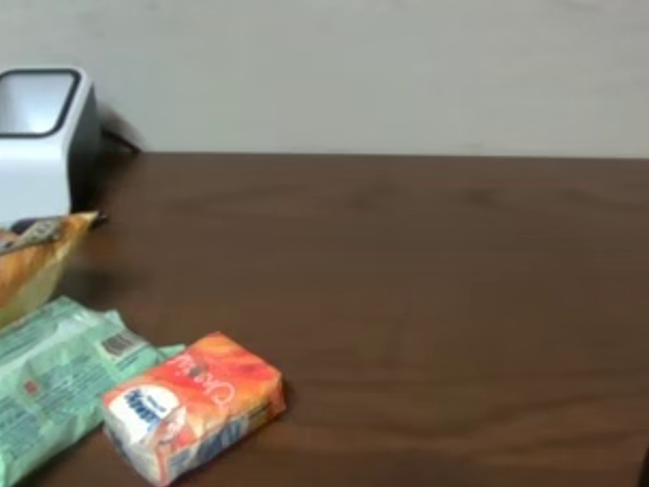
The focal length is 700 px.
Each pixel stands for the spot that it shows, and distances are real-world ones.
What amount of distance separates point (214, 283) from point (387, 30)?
26.6 cm

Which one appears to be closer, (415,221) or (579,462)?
(579,462)

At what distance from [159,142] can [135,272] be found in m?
0.21

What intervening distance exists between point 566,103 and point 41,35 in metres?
0.44

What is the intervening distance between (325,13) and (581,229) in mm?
258

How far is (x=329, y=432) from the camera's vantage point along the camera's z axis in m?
0.32

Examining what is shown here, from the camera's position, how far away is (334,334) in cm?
38.9

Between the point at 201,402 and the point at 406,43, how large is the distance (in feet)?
1.24

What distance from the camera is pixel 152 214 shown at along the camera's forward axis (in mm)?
515

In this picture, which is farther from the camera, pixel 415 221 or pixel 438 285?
pixel 415 221

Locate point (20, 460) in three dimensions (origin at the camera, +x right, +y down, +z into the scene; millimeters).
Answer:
(-126, 90, 275)

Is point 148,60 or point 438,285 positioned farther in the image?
point 148,60

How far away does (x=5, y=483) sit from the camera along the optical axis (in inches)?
10.58

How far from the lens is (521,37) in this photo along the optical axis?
0.57 m

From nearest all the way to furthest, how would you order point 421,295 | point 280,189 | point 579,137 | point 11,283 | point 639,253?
point 11,283 < point 421,295 < point 639,253 < point 280,189 < point 579,137

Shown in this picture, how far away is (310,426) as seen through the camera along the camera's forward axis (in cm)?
32.7

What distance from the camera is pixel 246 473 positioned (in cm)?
30.1

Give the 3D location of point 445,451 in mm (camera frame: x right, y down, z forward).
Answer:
(54, 94, 315)

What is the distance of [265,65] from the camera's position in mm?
583

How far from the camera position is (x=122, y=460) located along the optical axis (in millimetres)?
305

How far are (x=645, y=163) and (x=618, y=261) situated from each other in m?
0.17

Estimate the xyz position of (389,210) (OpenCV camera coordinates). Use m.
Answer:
(0.047, -0.024, 0.518)

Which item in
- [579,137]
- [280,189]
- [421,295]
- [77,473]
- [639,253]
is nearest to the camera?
[77,473]
